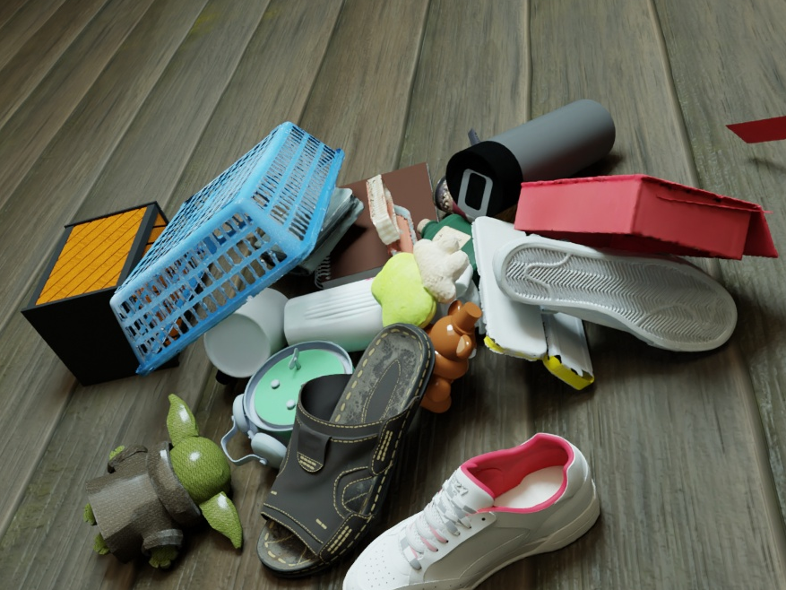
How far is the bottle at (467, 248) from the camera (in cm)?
97.7
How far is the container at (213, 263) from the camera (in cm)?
100.0
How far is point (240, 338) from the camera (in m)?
0.921
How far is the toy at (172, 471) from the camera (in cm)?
83.7
